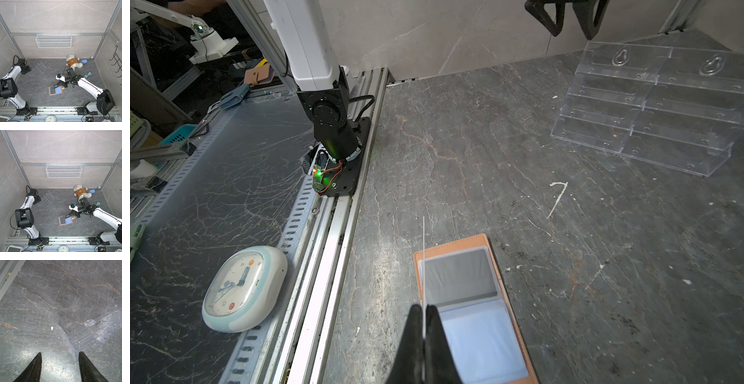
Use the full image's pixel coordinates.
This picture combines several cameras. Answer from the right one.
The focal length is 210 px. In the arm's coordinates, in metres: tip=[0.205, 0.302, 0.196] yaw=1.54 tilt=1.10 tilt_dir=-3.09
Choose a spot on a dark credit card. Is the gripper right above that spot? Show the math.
Dark credit card: pixel (460, 276)
Going straight down, the gripper lands at: (446, 340)
Gap right in the image: about 0.023 m
Gap up in the image: about 0.063 m
Image right, in the arm's axes = (cos(yaw), sin(yaw)) = (cos(1.54), sin(1.54)) = (0.031, 1.000)
Image up, in the arm's axes = (-sin(yaw), cos(yaw)) = (-1.000, 0.031)
Move = gap right * image right + gap up * image up = 0.023 * (0.031, 1.000) + 0.063 * (-1.000, 0.031) = (-0.062, 0.025) m
Target = tip + move = (0.205, 0.302) + (-0.062, 0.025) = (0.143, 0.327) m
Distance to move = sqrt((-0.062)^2 + 0.025^2) = 0.067 m
Lined up (within 0.02 m)? 0.067 >= 0.02, so no
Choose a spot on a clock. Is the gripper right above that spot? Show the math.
Clock: pixel (243, 290)
Going straight down, the gripper lands at: (446, 340)
Gap right in the image: about -0.261 m
Gap up in the image: about 0.055 m
Image right, in the arm's axes = (cos(yaw), sin(yaw)) = (cos(1.54), sin(1.54)) = (0.031, 1.000)
Image up, in the arm's axes = (-sin(yaw), cos(yaw)) = (-1.000, 0.031)
Move = gap right * image right + gap up * image up = -0.261 * (0.031, 1.000) + 0.055 * (-1.000, 0.031) = (-0.063, -0.259) m
Target = tip + move = (0.205, 0.302) + (-0.063, -0.259) = (0.142, 0.043) m
Distance to move = sqrt((-0.063)^2 + (-0.259)^2) = 0.267 m
Lined up (within 0.02 m)? 0.267 >= 0.02, so no
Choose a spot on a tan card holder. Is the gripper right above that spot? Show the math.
Tan card holder: pixel (490, 256)
Going straight down, the gripper lands at: (446, 340)
Gap right in the image: about 0.063 m
Gap up in the image: about 0.083 m
Image right, in the arm's axes = (cos(yaw), sin(yaw)) = (cos(1.54), sin(1.54)) = (0.031, 1.000)
Image up, in the arm's axes = (-sin(yaw), cos(yaw)) = (-1.000, 0.031)
Move = gap right * image right + gap up * image up = 0.063 * (0.031, 1.000) + 0.083 * (-1.000, 0.031) = (-0.081, 0.066) m
Target = tip + move = (0.205, 0.302) + (-0.081, 0.066) = (0.124, 0.368) m
Distance to move = sqrt((-0.081)^2 + 0.066^2) = 0.104 m
Lined up (within 0.02 m)? 0.104 >= 0.02, so no
